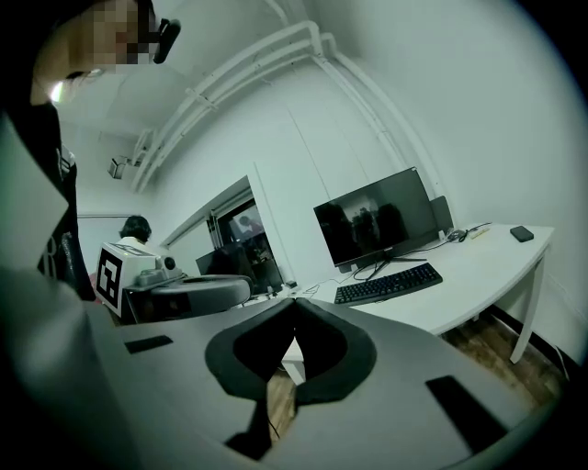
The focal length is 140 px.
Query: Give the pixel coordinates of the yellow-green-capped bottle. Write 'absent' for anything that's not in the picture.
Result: absent
Query: Can you see the keyboard?
Result: yes
